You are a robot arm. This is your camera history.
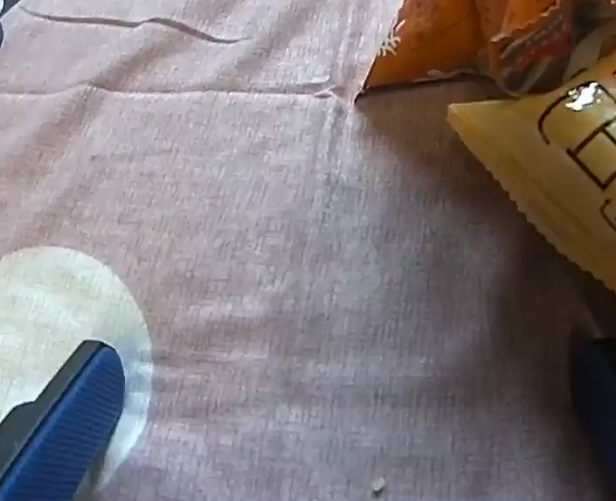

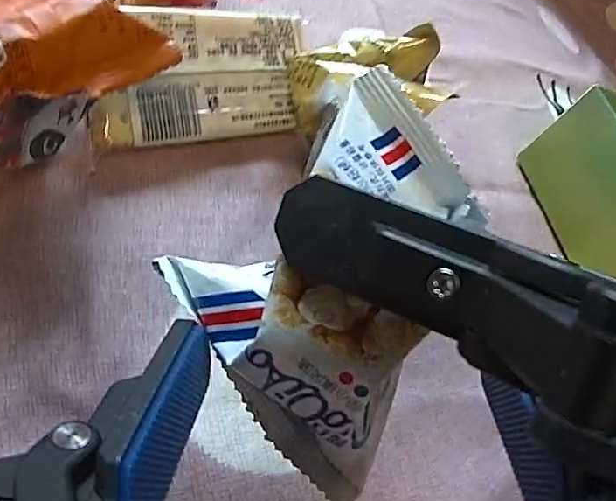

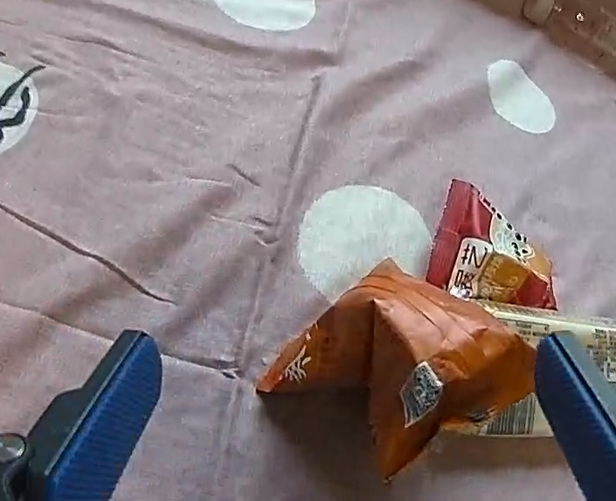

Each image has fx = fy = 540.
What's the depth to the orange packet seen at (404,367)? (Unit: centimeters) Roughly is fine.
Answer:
Relative to the camera, the orange packet seen at (404,367) sits at a depth of 15 cm.
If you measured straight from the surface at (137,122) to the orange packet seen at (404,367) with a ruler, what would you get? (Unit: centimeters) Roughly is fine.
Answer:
A straight line from the surface at (137,122) to the orange packet seen at (404,367) would be 16 cm long.
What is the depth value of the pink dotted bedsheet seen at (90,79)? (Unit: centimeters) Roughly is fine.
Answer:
The depth at the pink dotted bedsheet seen at (90,79) is 23 cm.
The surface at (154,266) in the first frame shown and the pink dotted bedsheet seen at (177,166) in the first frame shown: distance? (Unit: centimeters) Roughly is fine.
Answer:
The real-world distance between the surface at (154,266) in the first frame shown and the pink dotted bedsheet seen at (177,166) in the first frame shown is approximately 3 cm.
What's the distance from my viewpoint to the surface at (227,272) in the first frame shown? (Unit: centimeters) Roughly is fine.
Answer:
The z-distance from the camera to the surface at (227,272) in the first frame shown is 12 cm.
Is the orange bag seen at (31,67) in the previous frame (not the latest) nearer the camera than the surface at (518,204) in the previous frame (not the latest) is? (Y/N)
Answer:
Y.
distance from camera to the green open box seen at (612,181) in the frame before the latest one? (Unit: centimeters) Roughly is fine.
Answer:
The green open box seen at (612,181) in the frame before the latest one lies at roughly 25 cm from the camera.
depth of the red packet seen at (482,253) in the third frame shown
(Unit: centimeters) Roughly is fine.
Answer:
The photo places the red packet seen at (482,253) in the third frame shown at a depth of 23 cm.
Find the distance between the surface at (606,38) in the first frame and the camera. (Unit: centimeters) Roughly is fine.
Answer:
In camera coordinates, the surface at (606,38) in the first frame has a depth of 9 cm.
